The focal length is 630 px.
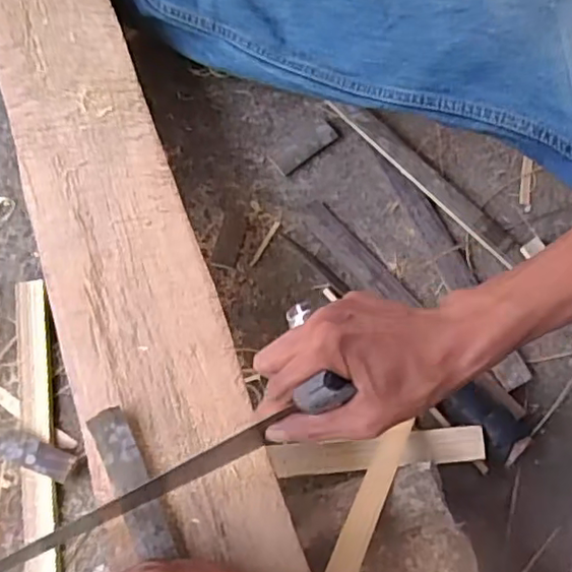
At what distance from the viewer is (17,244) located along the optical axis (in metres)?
0.69

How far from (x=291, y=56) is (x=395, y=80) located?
0.12m

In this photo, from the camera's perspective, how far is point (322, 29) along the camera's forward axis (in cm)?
57.4

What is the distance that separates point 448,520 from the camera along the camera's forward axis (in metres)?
0.48

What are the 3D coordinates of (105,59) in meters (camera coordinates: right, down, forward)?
(-0.166, -0.216, 0.625)

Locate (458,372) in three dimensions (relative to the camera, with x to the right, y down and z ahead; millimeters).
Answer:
(104, 51, 360)

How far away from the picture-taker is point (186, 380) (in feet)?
1.62

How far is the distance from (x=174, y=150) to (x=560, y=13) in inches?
16.25

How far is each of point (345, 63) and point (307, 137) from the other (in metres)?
0.14

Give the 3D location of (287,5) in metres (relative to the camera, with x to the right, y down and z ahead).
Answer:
(0.005, -0.267, 0.604)

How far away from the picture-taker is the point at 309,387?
0.36 meters

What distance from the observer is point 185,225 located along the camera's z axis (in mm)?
556

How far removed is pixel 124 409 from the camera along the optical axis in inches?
19.46

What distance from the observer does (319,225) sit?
657 mm

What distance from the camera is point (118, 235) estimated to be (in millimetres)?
557

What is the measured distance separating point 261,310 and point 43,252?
0.682 feet
